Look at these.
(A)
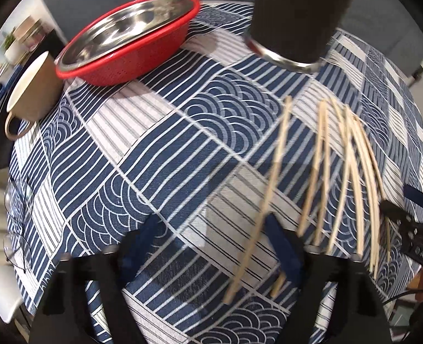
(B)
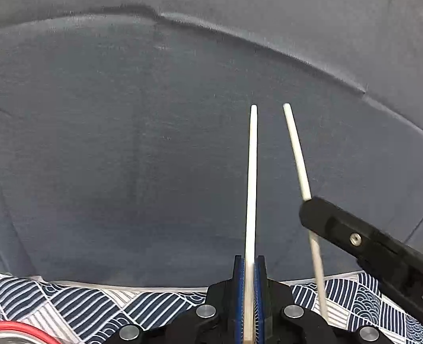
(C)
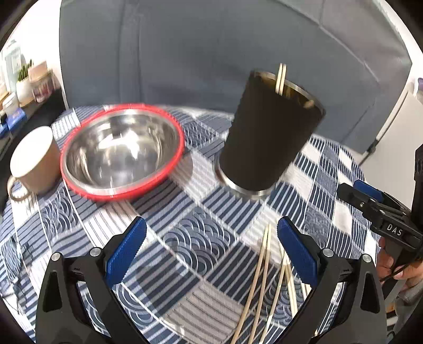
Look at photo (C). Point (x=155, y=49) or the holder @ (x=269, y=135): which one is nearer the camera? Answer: holder @ (x=269, y=135)
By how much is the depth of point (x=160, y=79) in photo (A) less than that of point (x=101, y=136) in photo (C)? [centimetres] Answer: 6.5
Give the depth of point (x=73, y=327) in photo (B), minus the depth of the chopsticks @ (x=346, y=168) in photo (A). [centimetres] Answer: 9.6
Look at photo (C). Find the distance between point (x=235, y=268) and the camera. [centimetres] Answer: 17.6
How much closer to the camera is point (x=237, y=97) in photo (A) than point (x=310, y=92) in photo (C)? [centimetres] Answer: 18.5
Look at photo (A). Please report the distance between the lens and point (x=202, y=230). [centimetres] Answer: 11.6
